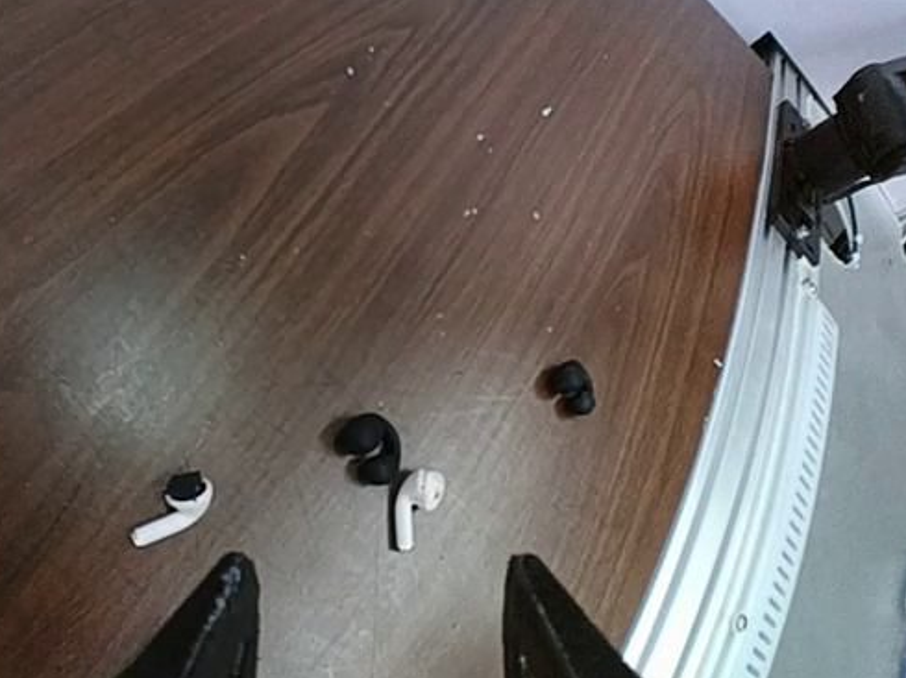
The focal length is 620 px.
1. In the camera view, does sliding the white stemmed earbud at (422, 492) toward the small black earbud at (570, 383) mean moving it right or left?
right
2. Which would a vertical shutter slit moving right-to-left across the frame expose last, the white stemmed earbud at (422, 492) or the small black earbud at (570, 383)?
the white stemmed earbud
